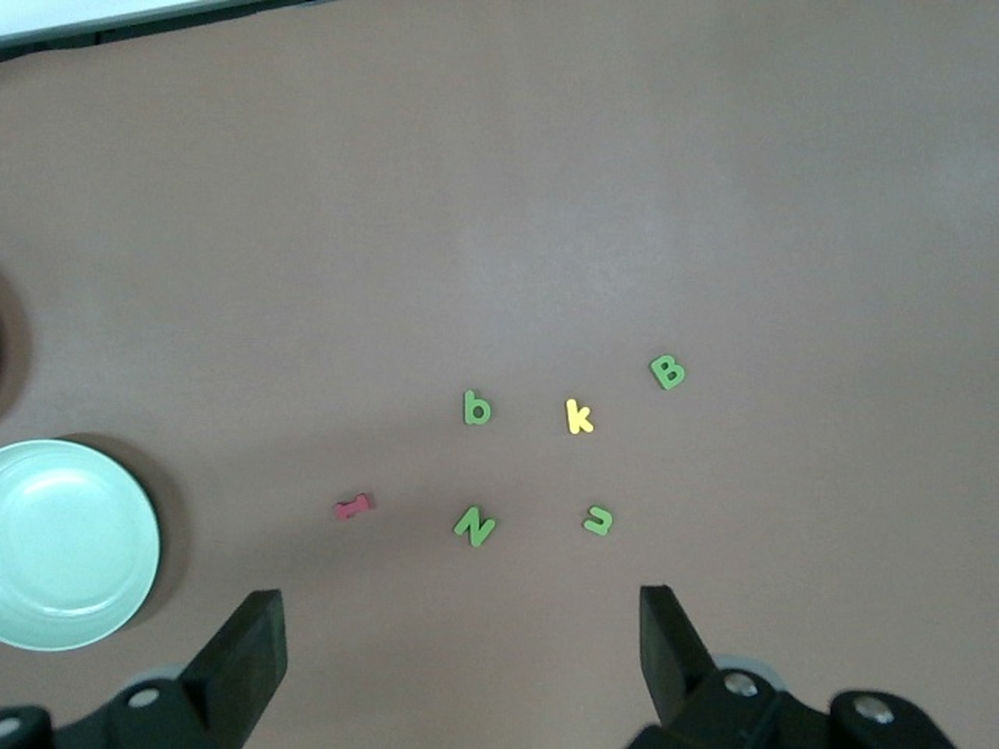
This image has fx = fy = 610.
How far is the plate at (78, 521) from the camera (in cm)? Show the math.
Real size: about 18.8 cm
Edges: (80, 445), (80, 646)
Size in the image = 646 - 445 = 201 px
Depth = focal length * real size / size in the image = 610 * 18.8 / 201 = 57.1 cm
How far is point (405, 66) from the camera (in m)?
0.564
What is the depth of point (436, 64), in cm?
56.5
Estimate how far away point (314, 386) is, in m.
0.579
